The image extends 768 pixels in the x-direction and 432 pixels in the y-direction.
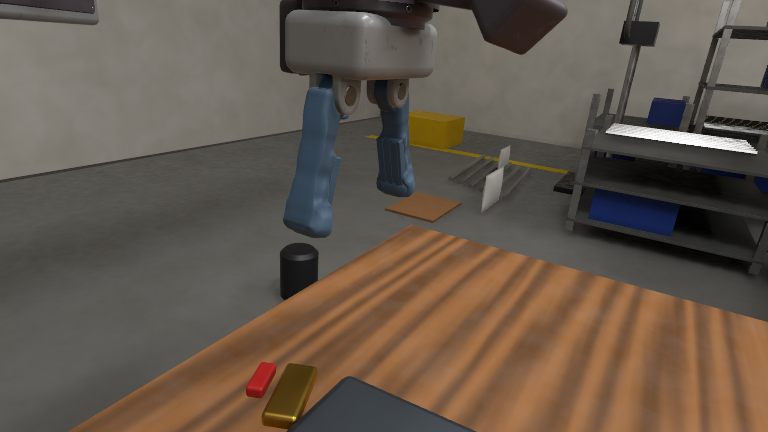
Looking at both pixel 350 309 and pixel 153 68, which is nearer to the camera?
pixel 350 309

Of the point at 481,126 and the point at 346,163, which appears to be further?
the point at 481,126

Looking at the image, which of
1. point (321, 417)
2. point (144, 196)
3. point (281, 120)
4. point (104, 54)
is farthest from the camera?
point (281, 120)

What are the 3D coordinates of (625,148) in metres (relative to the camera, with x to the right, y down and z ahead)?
(1.589, -0.444, 3.034)

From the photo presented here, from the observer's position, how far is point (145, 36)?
13.802 ft

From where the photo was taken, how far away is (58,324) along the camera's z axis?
6.185 ft

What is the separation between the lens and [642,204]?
2997mm

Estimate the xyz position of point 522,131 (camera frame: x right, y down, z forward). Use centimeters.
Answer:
(205.6, -125.4, 684.2)

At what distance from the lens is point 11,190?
3312 millimetres

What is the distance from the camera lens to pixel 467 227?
10.693 ft

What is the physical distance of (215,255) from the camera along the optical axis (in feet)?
8.434

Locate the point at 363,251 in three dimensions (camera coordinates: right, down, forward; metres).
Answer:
(-0.123, 0.212, 2.758)

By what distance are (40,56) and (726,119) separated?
6.019 metres

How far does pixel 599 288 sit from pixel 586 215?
281.4 cm

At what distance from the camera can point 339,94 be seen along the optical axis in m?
0.209

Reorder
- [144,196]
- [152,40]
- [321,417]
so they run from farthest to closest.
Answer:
[152,40], [144,196], [321,417]

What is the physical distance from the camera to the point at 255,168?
4.323 meters

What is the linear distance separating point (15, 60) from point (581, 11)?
6133 millimetres

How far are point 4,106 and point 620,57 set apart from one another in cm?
652.1

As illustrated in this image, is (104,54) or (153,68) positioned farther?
(153,68)

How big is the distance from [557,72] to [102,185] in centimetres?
566.1

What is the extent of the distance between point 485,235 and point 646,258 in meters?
1.021

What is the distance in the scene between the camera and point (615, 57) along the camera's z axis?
5989mm
